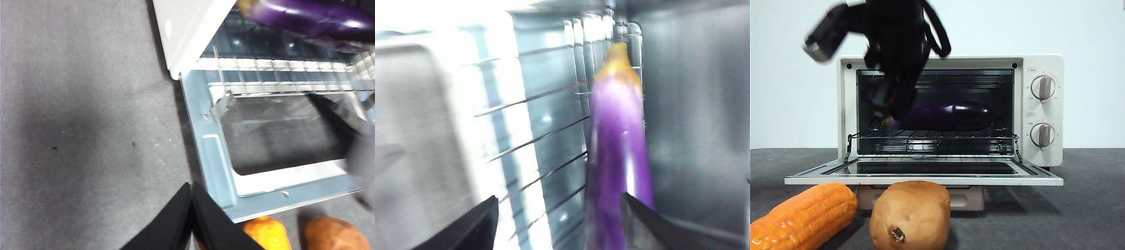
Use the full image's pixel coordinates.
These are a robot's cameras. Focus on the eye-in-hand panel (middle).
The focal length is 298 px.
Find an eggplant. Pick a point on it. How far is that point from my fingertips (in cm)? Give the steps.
Where the fingertips would meet: pixel (561, 204), depth ≈ 12.3 cm
Eggplant: pixel (617, 174), depth ≈ 17.6 cm
Ahead = object depth − fingertip depth = 17.6 − 12.3 = 5.3 cm
Right of the fingertips ≈ 3.3 cm
Down from the fingertips ≈ -0.5 cm
Straight-line distance = √(ahead² + right² + down²) = √(5.3² + 3.3² + (-0.5)²) = 6.3 cm
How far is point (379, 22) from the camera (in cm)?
16.5
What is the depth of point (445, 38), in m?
0.193
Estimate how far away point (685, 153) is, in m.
0.296
